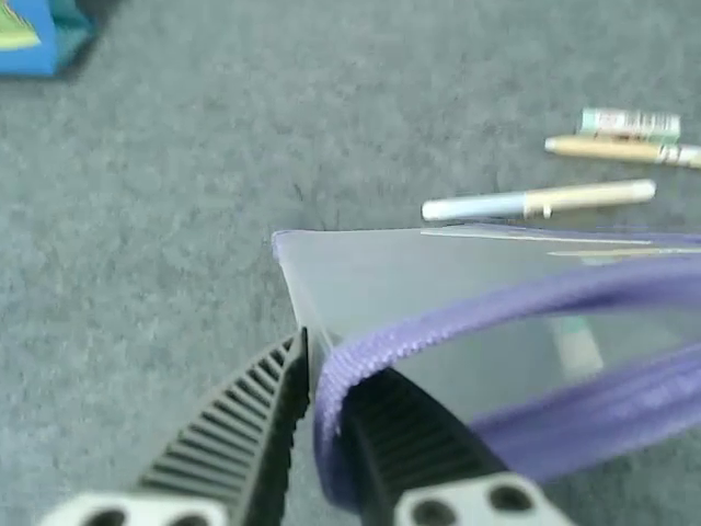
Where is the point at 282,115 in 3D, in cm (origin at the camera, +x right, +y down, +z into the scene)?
(-5.0, -11.0, 37.0)

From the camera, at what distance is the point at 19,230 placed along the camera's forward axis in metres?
0.35

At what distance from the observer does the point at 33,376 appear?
301 millimetres

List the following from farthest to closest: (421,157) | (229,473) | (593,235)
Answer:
(421,157), (593,235), (229,473)

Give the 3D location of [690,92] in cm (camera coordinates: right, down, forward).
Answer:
(23.9, -11.9, 34.6)

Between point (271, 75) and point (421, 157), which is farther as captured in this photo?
point (271, 75)

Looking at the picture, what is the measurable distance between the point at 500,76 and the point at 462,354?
22.3 centimetres

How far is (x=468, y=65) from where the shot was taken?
375 millimetres

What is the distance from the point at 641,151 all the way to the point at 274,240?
243 millimetres

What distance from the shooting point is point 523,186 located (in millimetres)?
325

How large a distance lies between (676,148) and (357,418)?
0.32 meters

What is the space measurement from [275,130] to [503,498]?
32.8 cm

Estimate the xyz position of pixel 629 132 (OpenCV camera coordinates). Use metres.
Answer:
(0.179, -0.083, 0.317)

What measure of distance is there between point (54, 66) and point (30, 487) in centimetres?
31.6

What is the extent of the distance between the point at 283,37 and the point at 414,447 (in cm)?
39.0

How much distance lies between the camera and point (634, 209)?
311 mm

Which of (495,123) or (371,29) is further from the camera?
(371,29)

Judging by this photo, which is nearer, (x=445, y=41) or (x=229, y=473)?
(x=229, y=473)

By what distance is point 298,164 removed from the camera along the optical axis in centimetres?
35.0

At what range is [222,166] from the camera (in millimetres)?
355

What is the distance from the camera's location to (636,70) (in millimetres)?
358

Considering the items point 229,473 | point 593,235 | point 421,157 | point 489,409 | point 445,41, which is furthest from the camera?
point 445,41

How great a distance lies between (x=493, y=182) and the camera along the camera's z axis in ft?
1.08
